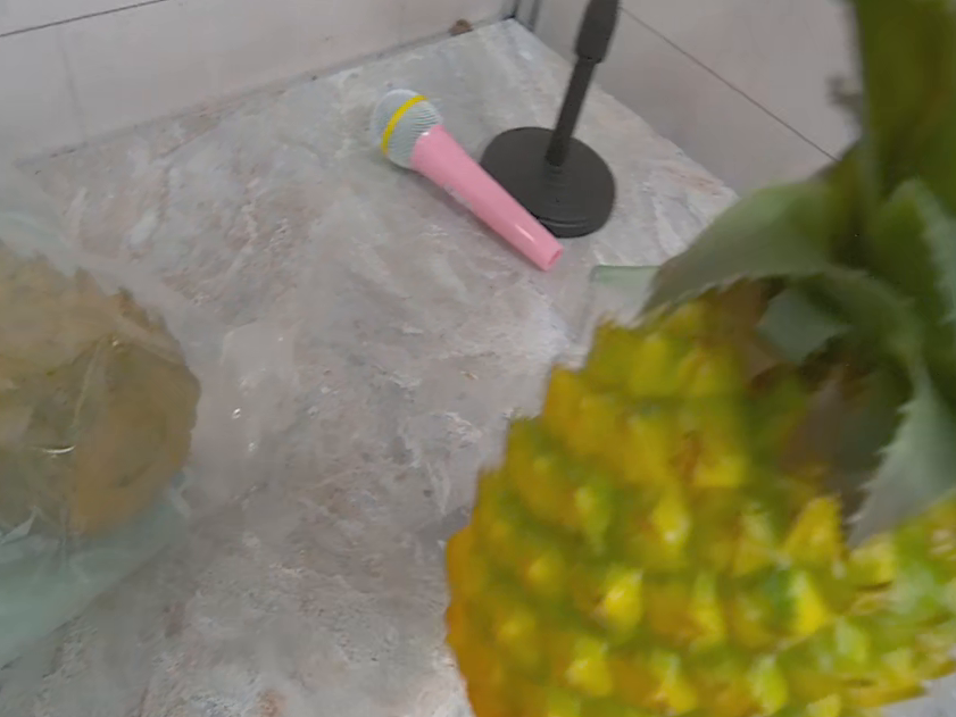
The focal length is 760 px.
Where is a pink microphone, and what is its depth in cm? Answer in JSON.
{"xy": [413, 138], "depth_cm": 56.3}
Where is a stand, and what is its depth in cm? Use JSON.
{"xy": [549, 171], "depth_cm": 59.9}
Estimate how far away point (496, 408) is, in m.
0.474
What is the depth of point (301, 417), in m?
0.441
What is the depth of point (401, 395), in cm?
46.4
